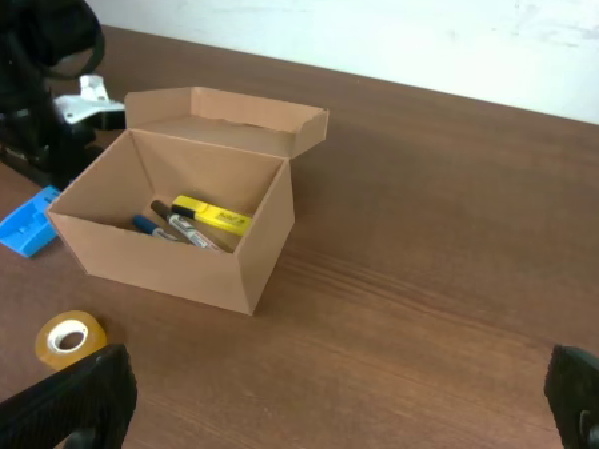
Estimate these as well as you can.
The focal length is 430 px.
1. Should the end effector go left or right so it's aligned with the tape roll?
Left
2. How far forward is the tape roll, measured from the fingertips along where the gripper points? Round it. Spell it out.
Ten inches
